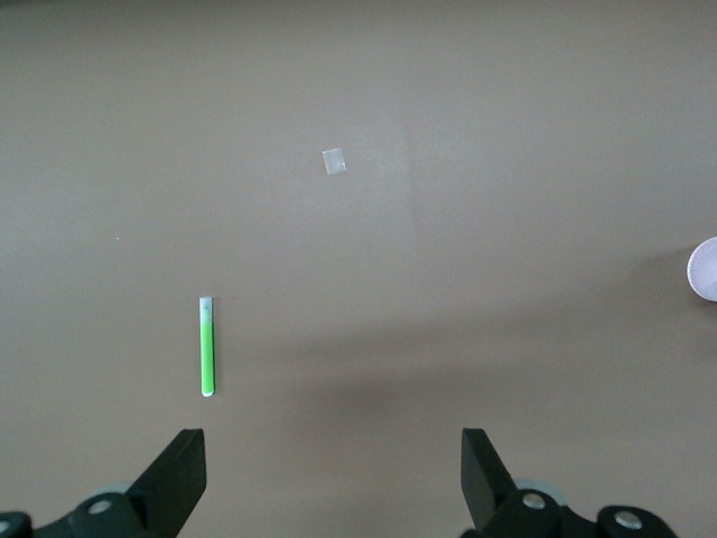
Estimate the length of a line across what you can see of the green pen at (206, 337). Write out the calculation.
True size ≈ 13.2 cm
Edge pixels: (205, 297), (208, 396)
Size in pixels = √((208 - 205)² + (396 - 297)²) = 99 px
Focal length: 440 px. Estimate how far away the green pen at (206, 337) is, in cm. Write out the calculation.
Distance from the camera = focal length · true size / size in pixels = 440 · 13.2 / 99 = 58.7 cm
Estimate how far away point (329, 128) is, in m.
0.541
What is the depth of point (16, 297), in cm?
58.2
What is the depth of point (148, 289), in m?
0.571
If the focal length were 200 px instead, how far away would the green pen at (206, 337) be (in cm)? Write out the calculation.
Distance from the camera = focal length · true size / size in pixels = 200 · 13.2 / 99 = 26.7 cm
